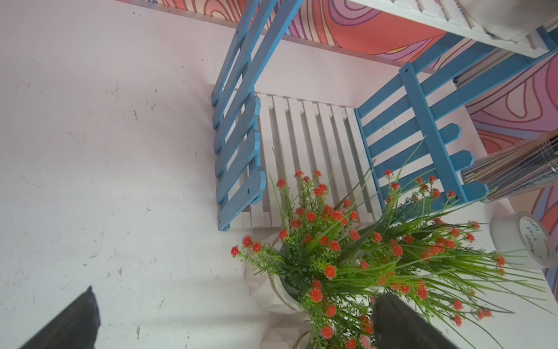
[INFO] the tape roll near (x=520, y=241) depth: 24.0 inches.
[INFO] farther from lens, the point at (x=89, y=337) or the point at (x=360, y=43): The point at (x=360, y=43).
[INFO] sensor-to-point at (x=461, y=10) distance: 11.0 inches.
